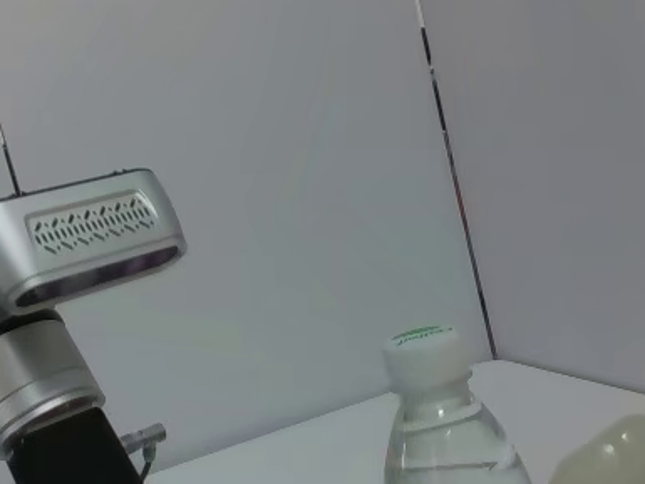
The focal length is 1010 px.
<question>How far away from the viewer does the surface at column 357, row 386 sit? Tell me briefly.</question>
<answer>38.4 in or so.</answer>
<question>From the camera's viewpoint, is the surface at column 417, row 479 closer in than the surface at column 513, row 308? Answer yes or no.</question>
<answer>yes</answer>
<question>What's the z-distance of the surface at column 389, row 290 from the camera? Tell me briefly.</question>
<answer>Maybe 38.7 in.</answer>
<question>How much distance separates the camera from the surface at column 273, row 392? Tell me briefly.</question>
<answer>Approximately 37.2 in.</answer>
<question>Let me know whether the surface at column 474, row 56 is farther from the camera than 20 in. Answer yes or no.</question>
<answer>yes</answer>
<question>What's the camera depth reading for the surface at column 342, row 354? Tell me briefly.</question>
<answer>About 38.1 in from the camera.</answer>
